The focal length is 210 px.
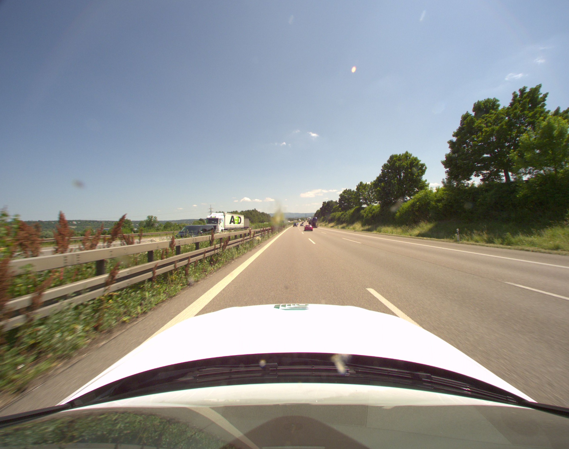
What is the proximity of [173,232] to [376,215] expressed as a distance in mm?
46092

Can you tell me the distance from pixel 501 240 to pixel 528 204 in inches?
215

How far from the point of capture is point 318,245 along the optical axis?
609 inches

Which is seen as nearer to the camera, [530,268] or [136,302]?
[136,302]

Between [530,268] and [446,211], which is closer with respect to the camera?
[530,268]

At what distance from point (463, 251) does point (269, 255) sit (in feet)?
34.0

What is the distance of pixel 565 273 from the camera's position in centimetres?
640

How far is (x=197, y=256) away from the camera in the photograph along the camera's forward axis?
23.0ft

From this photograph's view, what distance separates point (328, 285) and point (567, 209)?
70.8 feet

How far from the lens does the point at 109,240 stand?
4.06m

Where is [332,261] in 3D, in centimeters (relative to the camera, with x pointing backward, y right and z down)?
(-887, 184, 156)

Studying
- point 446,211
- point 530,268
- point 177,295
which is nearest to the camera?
point 177,295

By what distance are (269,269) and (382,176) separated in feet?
142

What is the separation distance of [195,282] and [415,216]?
33836mm

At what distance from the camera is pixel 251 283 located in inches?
220

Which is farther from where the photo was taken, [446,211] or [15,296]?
[446,211]

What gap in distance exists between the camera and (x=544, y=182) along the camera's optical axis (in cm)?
1693

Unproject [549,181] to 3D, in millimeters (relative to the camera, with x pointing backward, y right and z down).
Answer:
(-16059, 19669, -3116)

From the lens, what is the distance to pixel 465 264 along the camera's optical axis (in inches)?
313

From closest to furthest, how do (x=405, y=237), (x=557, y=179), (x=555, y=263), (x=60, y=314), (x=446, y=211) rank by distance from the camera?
(x=60, y=314) < (x=555, y=263) < (x=557, y=179) < (x=405, y=237) < (x=446, y=211)

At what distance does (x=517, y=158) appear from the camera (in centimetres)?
1678

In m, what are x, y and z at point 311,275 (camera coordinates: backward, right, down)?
(-6.42, 0.68, 1.56)

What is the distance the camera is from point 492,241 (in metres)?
16.1
